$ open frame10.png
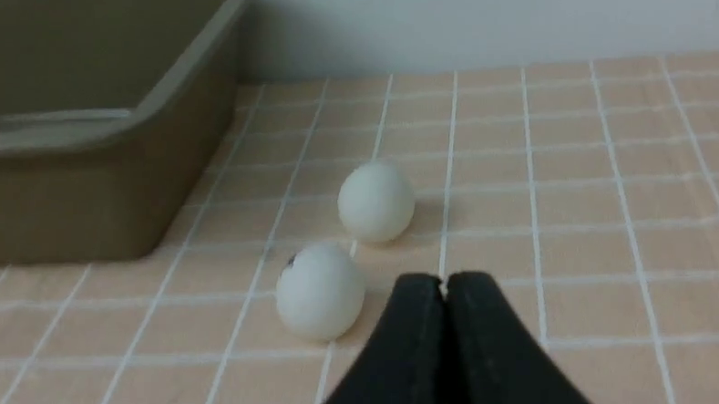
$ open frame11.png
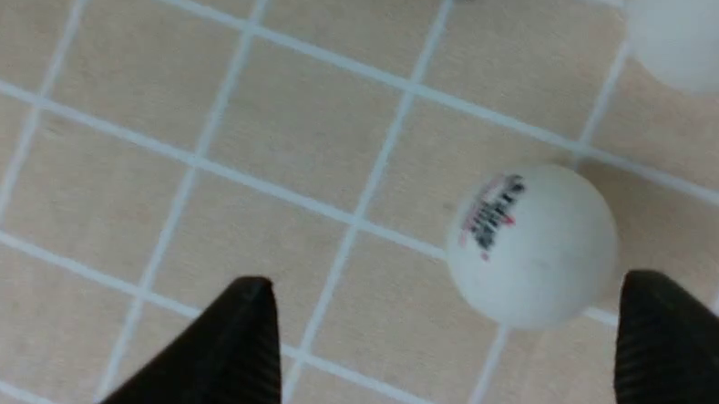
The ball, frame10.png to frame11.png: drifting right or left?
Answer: right
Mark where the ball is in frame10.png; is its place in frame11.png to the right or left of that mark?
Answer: right
